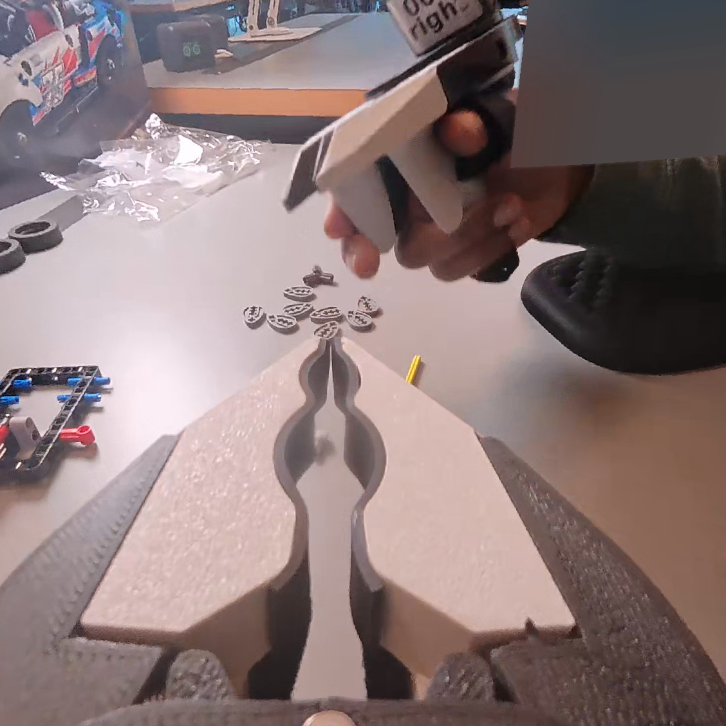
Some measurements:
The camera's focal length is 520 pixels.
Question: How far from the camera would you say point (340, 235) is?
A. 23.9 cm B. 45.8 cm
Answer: A. 23.9 cm

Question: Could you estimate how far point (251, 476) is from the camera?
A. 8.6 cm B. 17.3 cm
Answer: A. 8.6 cm

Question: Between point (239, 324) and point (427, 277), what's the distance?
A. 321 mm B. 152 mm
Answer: B. 152 mm

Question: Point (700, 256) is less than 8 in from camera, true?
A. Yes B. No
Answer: B. No

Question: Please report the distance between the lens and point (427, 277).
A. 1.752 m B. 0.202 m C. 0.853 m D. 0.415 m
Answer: D. 0.415 m

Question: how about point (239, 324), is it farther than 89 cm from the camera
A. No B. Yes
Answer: A. No

